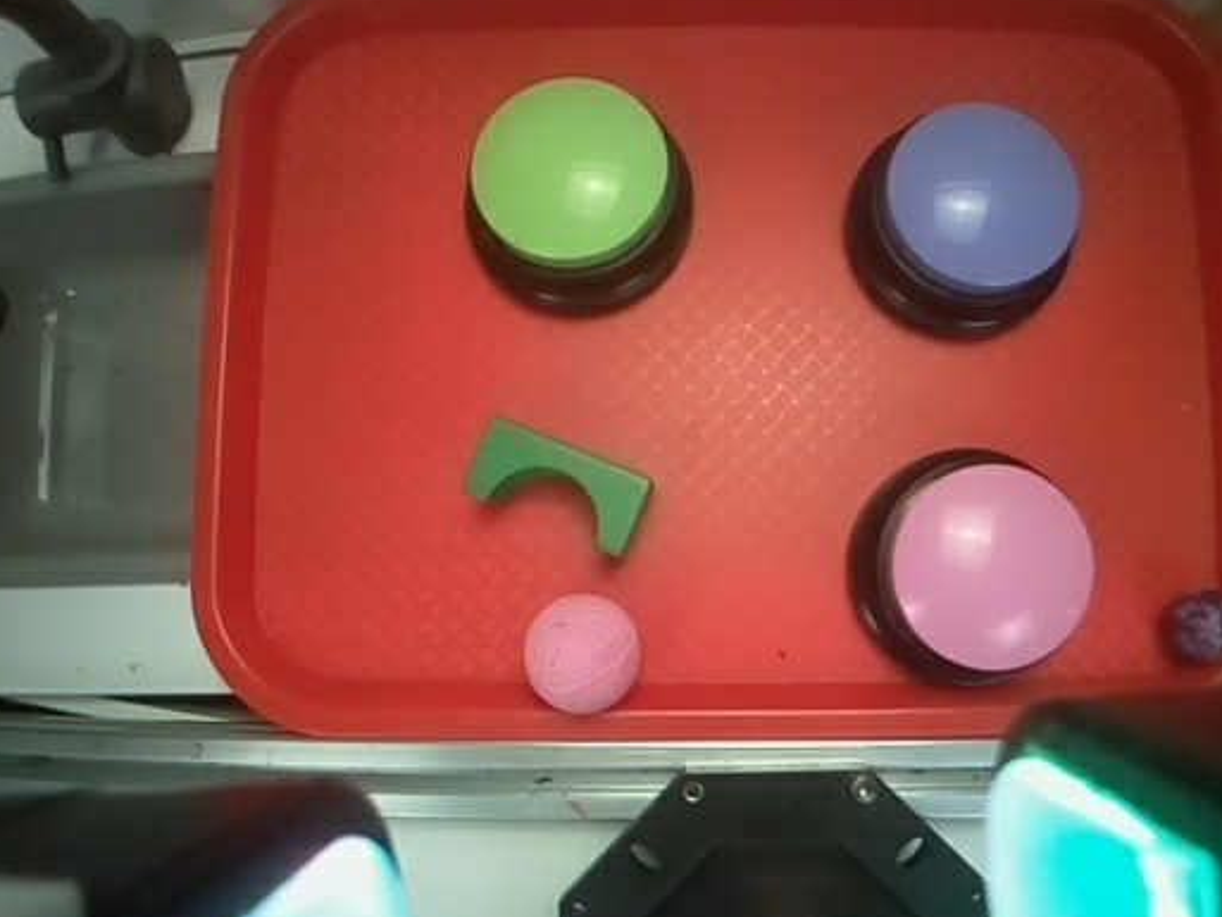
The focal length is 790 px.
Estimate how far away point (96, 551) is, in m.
0.29
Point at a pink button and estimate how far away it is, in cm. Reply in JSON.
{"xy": [989, 544], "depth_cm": 26.0}
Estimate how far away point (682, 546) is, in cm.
28.8
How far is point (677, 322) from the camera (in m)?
0.29
